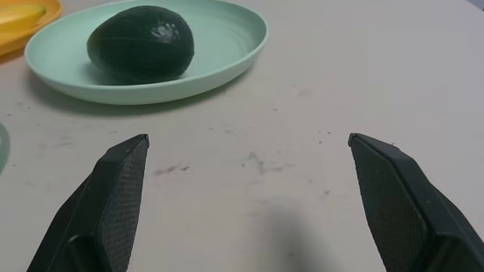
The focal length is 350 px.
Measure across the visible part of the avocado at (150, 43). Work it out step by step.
Real size ≈ 7.2 cm
Edges: (87, 47), (193, 41)
Size in the image = √((193 − 87)² + (47 − 41)²) = 106 px
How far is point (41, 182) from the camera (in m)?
0.177
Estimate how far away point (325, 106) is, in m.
0.225
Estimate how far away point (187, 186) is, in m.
0.173
